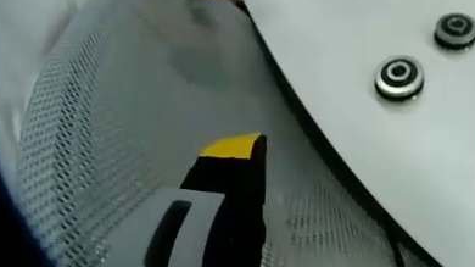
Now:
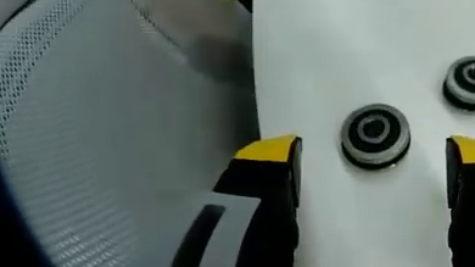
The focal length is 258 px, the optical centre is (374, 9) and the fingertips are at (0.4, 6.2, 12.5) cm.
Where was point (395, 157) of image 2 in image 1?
[416, 89]
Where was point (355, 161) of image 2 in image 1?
[386, 96]
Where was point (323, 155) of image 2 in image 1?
[359, 98]
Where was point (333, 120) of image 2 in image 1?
[363, 72]
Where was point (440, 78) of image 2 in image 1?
[431, 31]
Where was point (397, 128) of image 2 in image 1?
[414, 69]
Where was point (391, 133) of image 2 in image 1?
[411, 73]
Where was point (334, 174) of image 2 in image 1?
[373, 112]
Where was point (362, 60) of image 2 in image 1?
[366, 29]
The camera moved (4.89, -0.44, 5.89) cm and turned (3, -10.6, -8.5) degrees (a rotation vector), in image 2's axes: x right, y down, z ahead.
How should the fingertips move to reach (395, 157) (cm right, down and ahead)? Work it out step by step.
Match in image 1: (416, 89)
Lens distortion: noticeable, but triangulation still works here
Without the rotation = (416, 89) rotated by (-3, 10.6, 8.5) degrees = (454, 117)
Parallax in x = 454 - 395 = 59 px
Pixels from centre = 454 - 374 = 80 px
Depth = (focal length * move right - pixels from centre * move ahead) / parallax = (258 * 4.89 - 80 * 5.89) / 59 = (1261.62 - 471.2) / 59 = 790.42 / 59 = 13.4 cm
Right of the camera ~ 1.2 cm
Down from the camera ~ 8.7 cm
From the fingertips = (right, down, depth) - fingertips = (1.2, 8.7, 13.4) - (0.4, 6.2, 12.5) = (0.8, 2.5, 0.9) cm
Is that point where the fingertips would close? no
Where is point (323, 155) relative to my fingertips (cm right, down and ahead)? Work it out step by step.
Match in image 1: (359, 98)
Lens distortion: too large to triangulate
Depth ~ 14.8 cm
Right of the camera ~ -3.4 cm
Down from the camera ~ 9.6 cm
From the fingertips = (right, down, depth) - fingertips = (-3.4, 9.6, 14.8) - (0.4, 6.2, 12.5) = (-3.8, 3.4, 2.3) cm
Is that point where the fingertips would close? no
